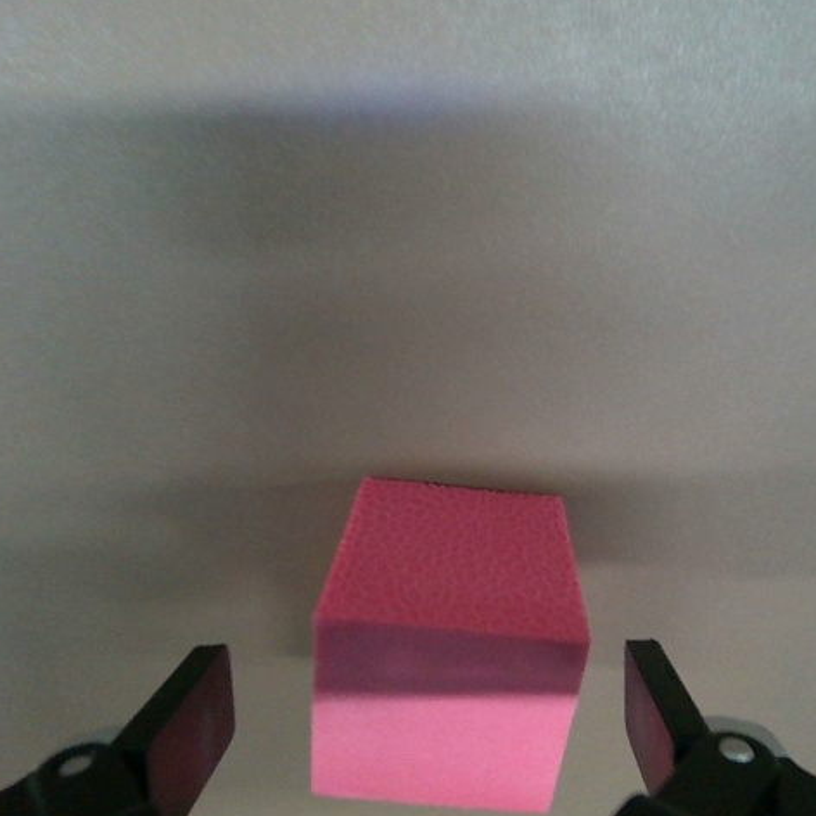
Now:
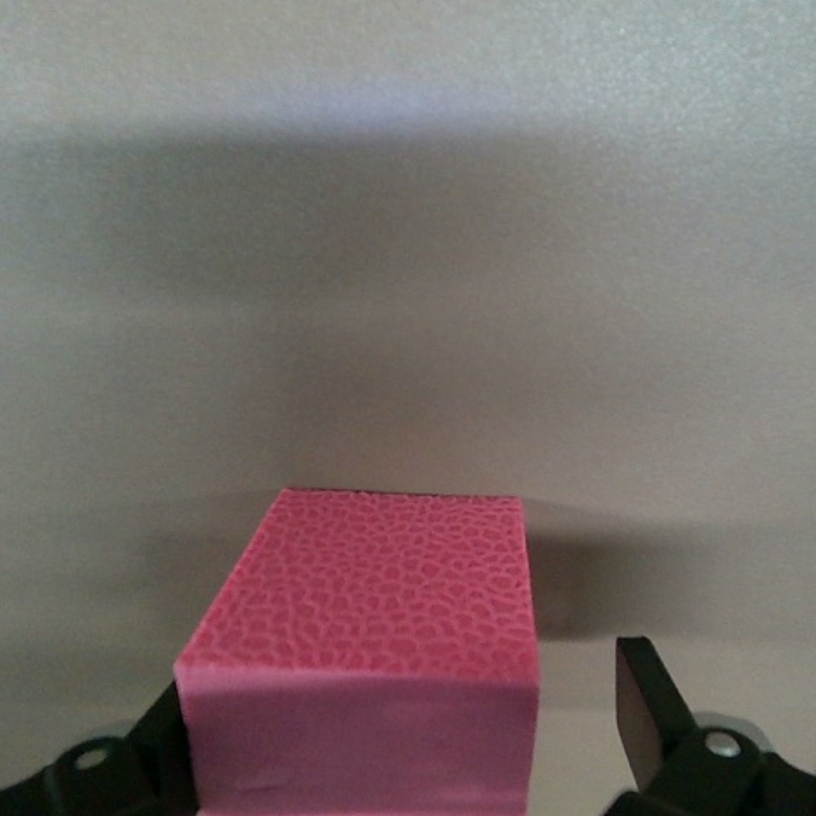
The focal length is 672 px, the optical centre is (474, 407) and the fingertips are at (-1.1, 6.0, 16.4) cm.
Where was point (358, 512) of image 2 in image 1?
[431, 501]
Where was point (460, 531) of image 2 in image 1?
[516, 521]
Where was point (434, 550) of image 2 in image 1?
[498, 536]
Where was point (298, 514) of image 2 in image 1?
[382, 500]
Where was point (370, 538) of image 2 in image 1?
[446, 523]
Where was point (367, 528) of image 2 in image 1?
[441, 514]
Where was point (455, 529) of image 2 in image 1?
[512, 520]
